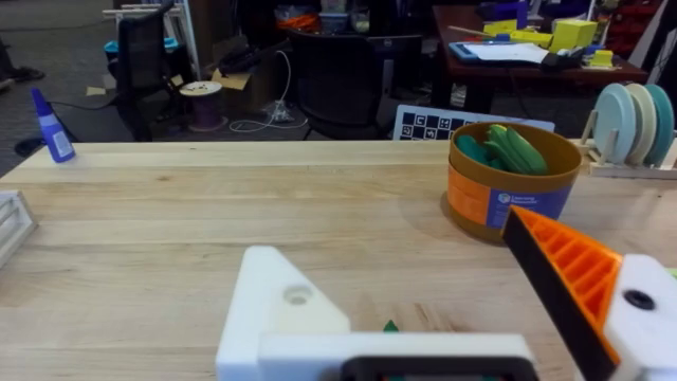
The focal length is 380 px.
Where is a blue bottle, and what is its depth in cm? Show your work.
Location: (51, 128)
Edge pixels: (33, 89), (66, 159)
Span in pixels = sqrt((66 - 33)^2 + (159 - 89)^2) = 77 px
True span ≈ 11.2 cm
Distance = focal length * true span / span in pixels = 380 * 11.2 / 77 = 55.3 cm
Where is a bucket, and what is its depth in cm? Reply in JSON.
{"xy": [508, 196], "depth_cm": 39.6}
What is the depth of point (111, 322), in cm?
35.4
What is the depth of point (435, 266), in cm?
41.5
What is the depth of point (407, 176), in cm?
57.5
